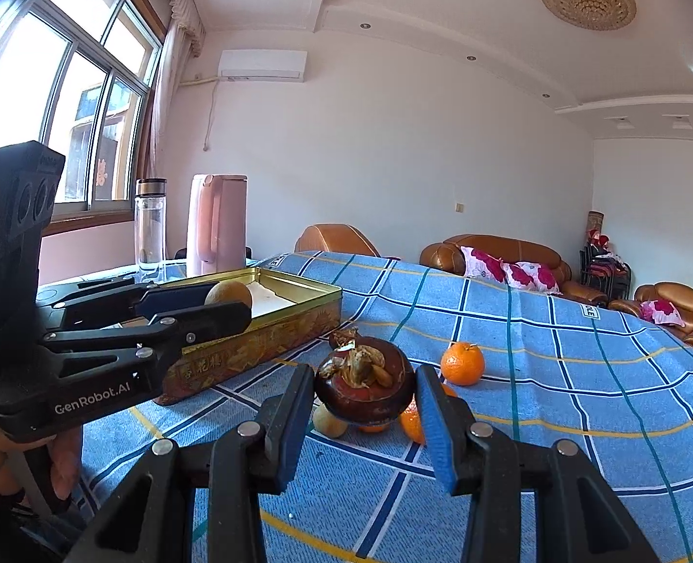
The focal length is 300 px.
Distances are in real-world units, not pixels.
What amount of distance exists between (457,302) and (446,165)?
8.977 feet

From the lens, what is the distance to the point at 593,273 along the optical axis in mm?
2826

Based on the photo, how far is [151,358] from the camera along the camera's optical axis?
0.292 ft

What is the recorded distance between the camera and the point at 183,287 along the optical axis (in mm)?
156

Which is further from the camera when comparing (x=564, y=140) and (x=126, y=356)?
(x=564, y=140)

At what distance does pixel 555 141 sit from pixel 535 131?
408 millimetres

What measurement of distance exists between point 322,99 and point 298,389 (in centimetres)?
285.2

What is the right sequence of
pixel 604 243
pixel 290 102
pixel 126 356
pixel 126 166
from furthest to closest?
pixel 604 243 → pixel 290 102 → pixel 126 166 → pixel 126 356

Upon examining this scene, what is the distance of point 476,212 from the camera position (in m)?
2.924

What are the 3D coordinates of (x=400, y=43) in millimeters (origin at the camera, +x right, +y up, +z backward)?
(513, 2469, -2308)

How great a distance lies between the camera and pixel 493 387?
266 mm

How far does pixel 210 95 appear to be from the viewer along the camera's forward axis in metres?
2.138

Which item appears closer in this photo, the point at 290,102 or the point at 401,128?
the point at 290,102

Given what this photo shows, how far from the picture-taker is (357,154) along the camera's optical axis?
257.1 cm

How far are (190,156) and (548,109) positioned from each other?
4259 mm

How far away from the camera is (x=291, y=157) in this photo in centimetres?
246.8

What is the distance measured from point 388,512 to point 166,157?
2.957m

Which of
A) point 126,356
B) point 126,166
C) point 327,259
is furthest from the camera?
point 126,166

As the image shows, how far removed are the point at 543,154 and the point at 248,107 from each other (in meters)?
3.430

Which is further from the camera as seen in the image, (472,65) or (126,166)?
(472,65)

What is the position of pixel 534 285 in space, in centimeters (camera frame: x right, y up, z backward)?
(175.7, -2.2, -239.9)

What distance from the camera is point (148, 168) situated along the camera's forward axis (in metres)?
1.887

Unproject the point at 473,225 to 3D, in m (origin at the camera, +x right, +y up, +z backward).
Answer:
(1.353, 0.607, -2.951)
